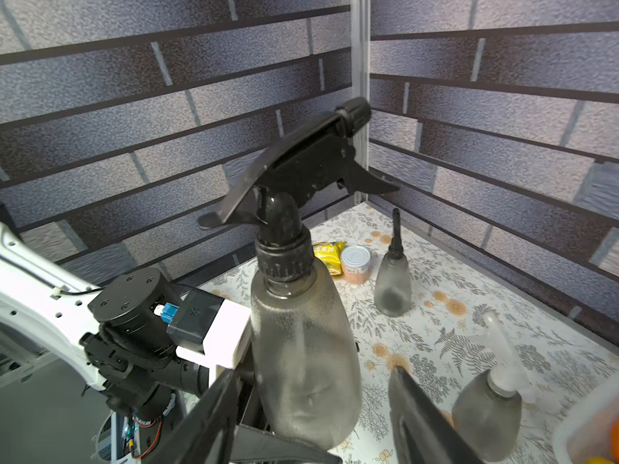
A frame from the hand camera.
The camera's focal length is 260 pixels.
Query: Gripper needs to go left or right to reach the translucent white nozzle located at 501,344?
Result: right
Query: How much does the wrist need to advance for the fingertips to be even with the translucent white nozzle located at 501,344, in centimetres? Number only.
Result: 16.9
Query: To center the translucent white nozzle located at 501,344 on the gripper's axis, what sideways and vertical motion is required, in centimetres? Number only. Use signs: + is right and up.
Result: [23.3, -16.8]
